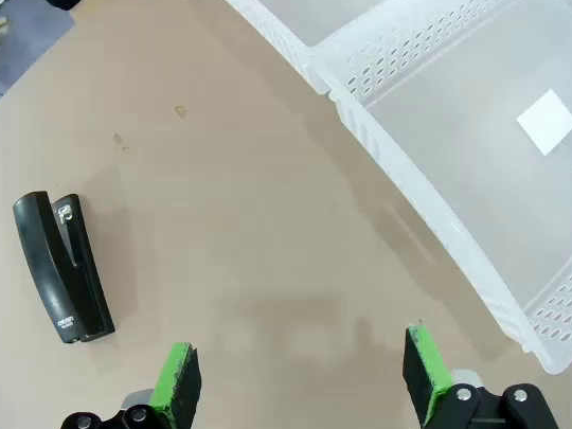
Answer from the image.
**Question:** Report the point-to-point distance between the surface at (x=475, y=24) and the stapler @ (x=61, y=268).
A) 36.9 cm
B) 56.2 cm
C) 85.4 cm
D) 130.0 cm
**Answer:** A

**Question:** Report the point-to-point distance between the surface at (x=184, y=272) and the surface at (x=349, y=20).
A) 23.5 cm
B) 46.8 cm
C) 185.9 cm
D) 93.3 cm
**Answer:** A

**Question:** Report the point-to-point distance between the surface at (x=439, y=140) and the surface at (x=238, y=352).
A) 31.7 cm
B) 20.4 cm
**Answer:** B

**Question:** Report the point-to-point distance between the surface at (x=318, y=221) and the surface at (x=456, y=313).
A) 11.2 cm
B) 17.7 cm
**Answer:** A

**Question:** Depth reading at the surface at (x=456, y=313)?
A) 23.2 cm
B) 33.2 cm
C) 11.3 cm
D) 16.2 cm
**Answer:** A

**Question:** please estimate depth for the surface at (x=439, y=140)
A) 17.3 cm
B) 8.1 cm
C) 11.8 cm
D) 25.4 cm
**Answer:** D

